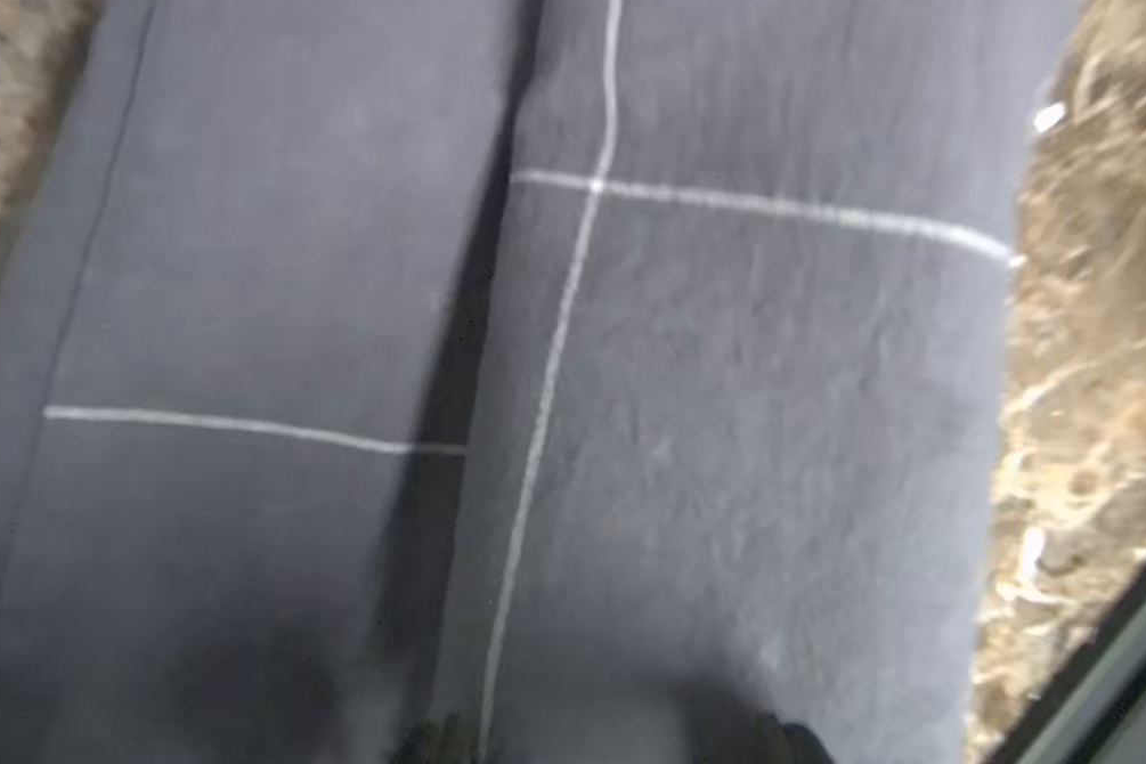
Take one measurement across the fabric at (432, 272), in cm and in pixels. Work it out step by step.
True size ~ 13.3 cm
Endpoints: (38, 201), (999, 374)
Apparent size = sqrt((999 - 38)**2 + (374 - 201)**2) = 976 px
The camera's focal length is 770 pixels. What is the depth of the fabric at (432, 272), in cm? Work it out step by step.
Depth = focal length * true size / apparent size = 770 * 13.3 / 976 = 10.5 cm
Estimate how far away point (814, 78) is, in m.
0.098
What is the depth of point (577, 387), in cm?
9.9
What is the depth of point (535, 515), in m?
0.098
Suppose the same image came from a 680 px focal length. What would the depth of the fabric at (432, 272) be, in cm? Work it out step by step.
Depth = focal length * true size / apparent size = 680 * 13.3 / 976 = 9.3 cm
